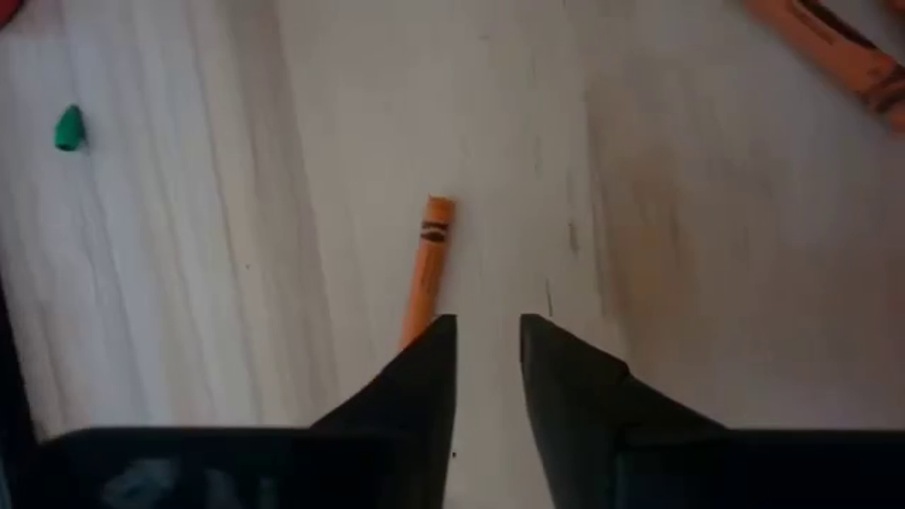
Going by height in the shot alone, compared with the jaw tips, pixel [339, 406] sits lower.
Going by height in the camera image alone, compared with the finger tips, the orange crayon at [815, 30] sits higher.
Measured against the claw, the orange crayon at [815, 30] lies right.
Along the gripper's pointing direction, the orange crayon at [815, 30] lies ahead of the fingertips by 2.5cm.
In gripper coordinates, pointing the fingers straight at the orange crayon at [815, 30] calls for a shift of 7.6cm right and 7.0cm up.
